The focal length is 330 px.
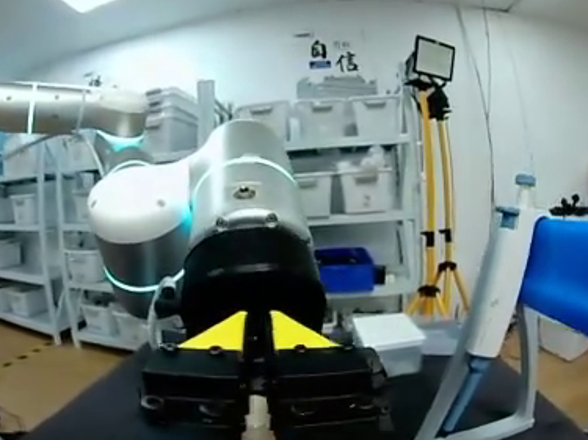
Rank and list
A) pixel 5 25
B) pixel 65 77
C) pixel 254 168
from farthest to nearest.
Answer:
pixel 65 77 > pixel 5 25 > pixel 254 168

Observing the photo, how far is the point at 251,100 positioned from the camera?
7.628 ft

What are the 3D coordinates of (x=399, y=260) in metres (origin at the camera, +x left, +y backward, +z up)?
(-0.758, -2.293, -0.298)

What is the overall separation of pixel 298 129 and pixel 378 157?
50.1 centimetres

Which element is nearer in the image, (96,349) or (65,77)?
(96,349)

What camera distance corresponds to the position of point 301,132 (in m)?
1.82

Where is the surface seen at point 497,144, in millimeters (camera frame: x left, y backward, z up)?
(-1634, -2219, 555)

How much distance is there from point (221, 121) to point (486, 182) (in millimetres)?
2022

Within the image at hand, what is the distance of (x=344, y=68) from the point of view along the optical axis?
2264mm

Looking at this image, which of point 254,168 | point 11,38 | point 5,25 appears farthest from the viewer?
point 11,38

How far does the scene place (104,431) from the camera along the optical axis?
0.32 m

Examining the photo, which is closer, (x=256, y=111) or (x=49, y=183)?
(x=256, y=111)

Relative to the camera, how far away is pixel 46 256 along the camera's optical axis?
1.93 metres

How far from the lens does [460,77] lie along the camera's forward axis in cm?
220.0

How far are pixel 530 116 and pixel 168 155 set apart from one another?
2.84m

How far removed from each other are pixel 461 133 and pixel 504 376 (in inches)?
87.73

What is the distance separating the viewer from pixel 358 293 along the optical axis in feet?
5.76

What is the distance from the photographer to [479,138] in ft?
7.25

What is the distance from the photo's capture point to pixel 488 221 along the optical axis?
2.23 metres

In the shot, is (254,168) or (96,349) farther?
(96,349)

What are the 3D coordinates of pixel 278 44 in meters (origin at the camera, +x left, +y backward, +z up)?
(0.098, -2.289, 1.344)

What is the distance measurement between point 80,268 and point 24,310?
959 mm

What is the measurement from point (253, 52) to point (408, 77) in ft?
4.36
